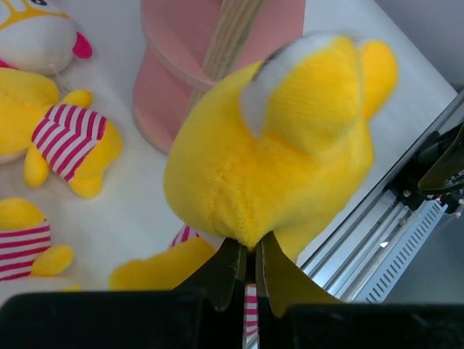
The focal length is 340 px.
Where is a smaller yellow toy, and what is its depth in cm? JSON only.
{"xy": [17, 117], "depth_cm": 36.8}
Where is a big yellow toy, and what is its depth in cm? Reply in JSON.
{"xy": [273, 153], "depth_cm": 11.8}
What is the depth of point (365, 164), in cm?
13.8
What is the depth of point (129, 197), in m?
0.458
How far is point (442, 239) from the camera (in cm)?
62.2
